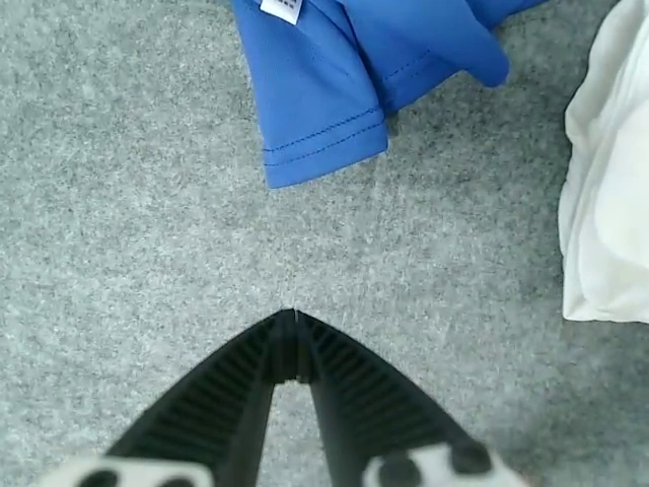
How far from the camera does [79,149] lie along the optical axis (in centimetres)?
21.9

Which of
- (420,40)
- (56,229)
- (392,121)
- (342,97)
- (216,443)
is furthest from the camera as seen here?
(56,229)

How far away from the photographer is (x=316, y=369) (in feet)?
0.356

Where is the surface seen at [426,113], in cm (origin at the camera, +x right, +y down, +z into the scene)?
(4.6, -5.9, 20.6)

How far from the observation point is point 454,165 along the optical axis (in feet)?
0.692

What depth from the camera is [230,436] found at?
0.085 m

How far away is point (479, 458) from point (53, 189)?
8.88 inches

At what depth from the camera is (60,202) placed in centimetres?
22.6

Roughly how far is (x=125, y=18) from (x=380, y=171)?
0.435 feet

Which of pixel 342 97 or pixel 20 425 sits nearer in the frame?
pixel 342 97

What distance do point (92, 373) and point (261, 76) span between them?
182 millimetres

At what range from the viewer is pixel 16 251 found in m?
0.234

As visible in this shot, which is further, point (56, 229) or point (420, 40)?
point (56, 229)

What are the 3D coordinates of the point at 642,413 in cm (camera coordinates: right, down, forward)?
(16.5, 8.7, 23.6)

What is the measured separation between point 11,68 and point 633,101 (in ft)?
0.868

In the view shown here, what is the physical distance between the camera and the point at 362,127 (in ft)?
0.628

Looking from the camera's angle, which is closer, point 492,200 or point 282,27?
point 282,27

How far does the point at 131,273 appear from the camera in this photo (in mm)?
233

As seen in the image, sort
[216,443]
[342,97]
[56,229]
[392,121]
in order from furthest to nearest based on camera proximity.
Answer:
[56,229], [392,121], [342,97], [216,443]

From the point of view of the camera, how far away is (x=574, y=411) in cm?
23.7

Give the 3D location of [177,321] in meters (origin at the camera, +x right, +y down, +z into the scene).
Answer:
(-0.075, 0.039, 0.238)

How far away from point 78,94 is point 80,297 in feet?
0.331

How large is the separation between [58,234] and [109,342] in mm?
61
